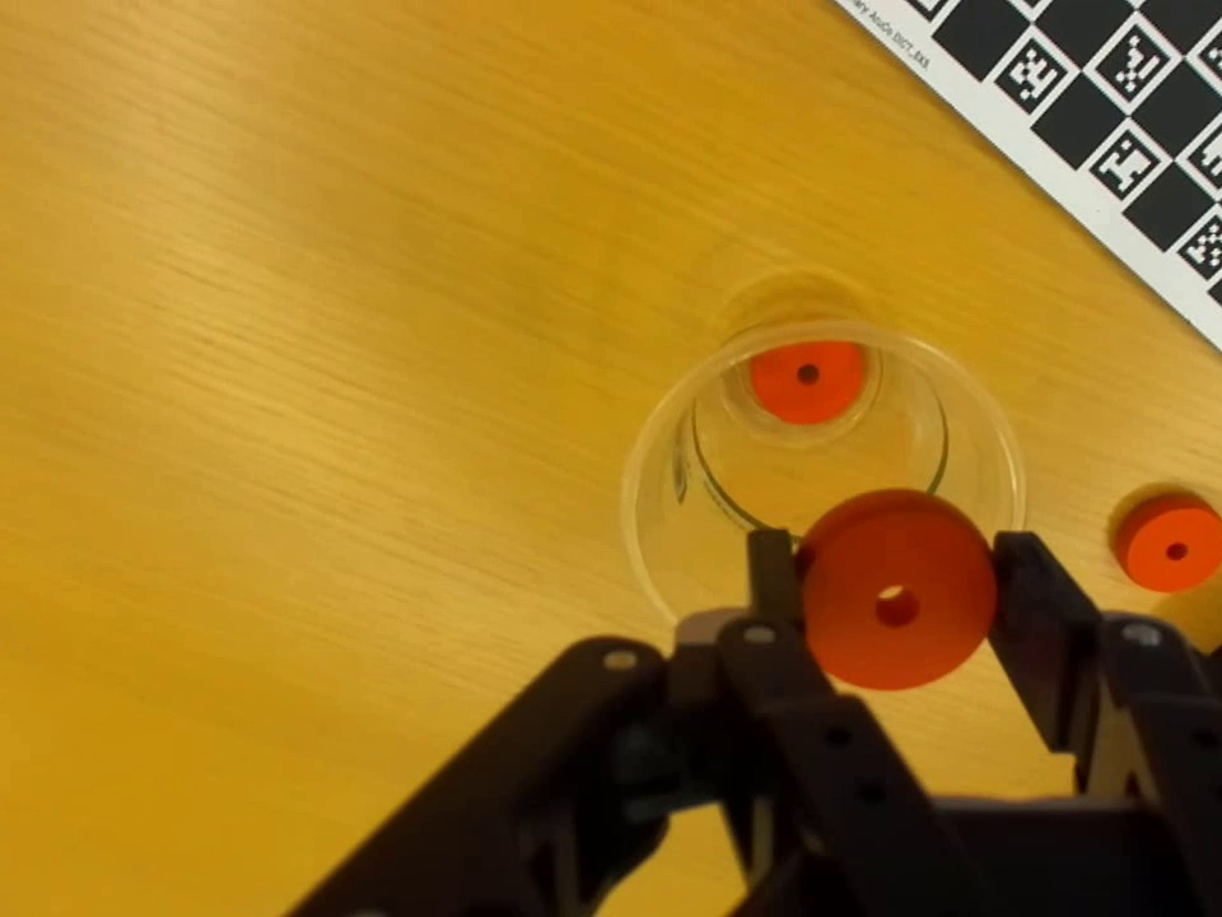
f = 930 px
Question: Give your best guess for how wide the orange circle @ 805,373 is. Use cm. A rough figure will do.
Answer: 4cm

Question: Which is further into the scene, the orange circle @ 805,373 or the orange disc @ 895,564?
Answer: the orange circle

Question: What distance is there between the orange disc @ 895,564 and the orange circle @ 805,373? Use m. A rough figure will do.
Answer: 0.14m

